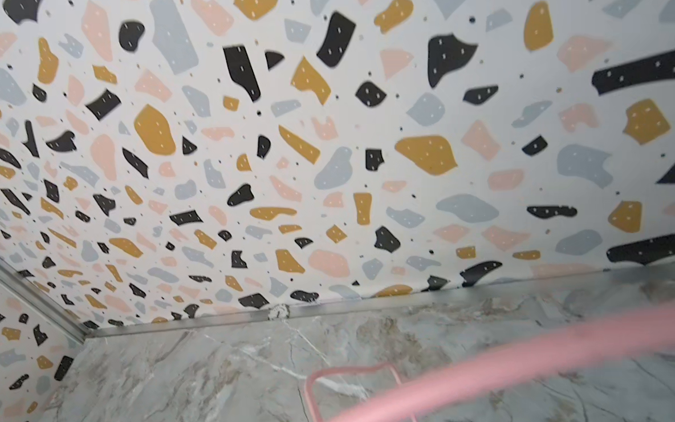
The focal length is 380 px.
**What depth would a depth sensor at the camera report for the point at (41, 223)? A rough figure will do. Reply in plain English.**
The distance between the lens and the point at (41, 223) is 23 inches.

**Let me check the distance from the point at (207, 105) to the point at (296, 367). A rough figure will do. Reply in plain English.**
The distance of the point at (207, 105) from the point at (296, 367) is about 14 inches.

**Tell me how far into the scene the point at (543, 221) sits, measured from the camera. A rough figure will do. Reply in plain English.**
The point at (543, 221) lies at roughly 19 inches from the camera.

